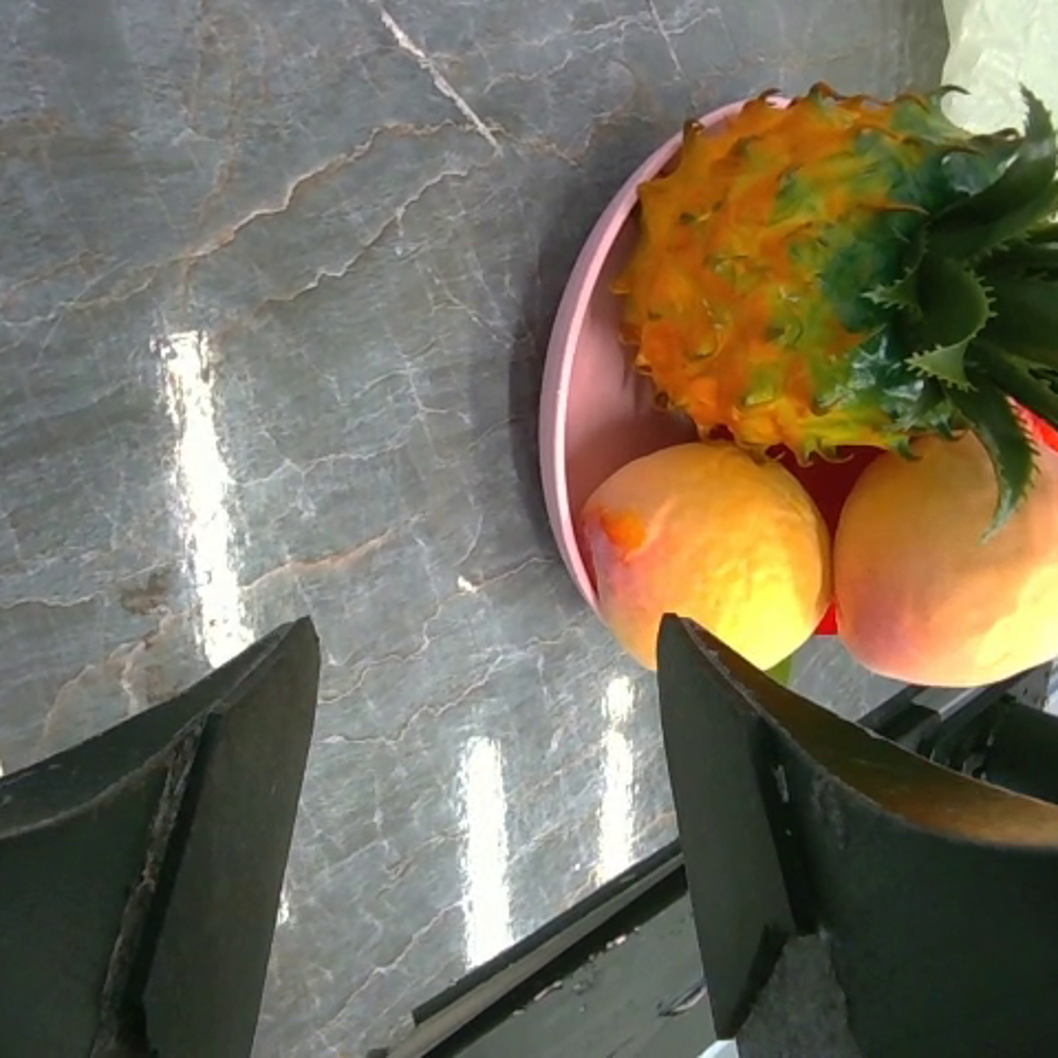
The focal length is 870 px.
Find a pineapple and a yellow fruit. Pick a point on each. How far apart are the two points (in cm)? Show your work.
Pineapple: at (858, 270), depth ≈ 19.8 cm
Yellow fruit: at (706, 534), depth ≈ 24.7 cm
Offset across the image ≈ 6.6 cm
Depth offset = 24.7 - 19.8 = 4.9 cm
Total distance = √(offset across the image² + depth offset²) = √(6.6² + 4.9²) = 8.2 cm
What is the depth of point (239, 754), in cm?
10.3
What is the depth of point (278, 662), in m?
0.123
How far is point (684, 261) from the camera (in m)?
0.230
